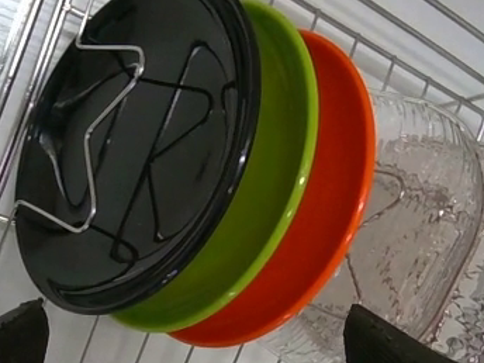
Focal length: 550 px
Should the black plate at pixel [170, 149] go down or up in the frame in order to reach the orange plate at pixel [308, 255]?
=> down
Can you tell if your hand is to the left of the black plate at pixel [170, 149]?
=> No
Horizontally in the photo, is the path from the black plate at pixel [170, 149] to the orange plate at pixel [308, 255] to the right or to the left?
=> right
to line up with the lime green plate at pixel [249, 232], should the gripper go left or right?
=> right
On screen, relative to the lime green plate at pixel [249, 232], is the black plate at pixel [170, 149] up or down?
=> up
